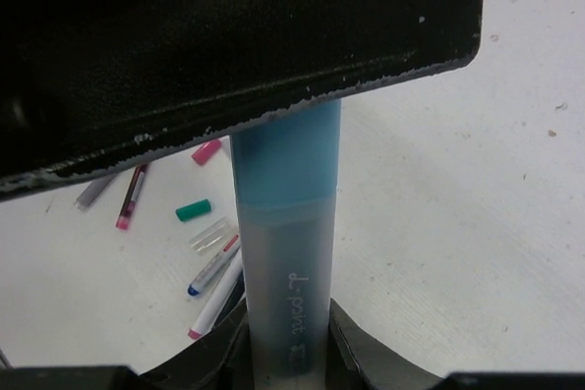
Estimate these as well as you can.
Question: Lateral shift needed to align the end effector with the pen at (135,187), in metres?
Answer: Around 0.150 metres left.

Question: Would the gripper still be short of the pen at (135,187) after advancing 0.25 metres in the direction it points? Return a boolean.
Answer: False

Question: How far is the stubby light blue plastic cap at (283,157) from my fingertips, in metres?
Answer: I'd put it at 0.077 metres.

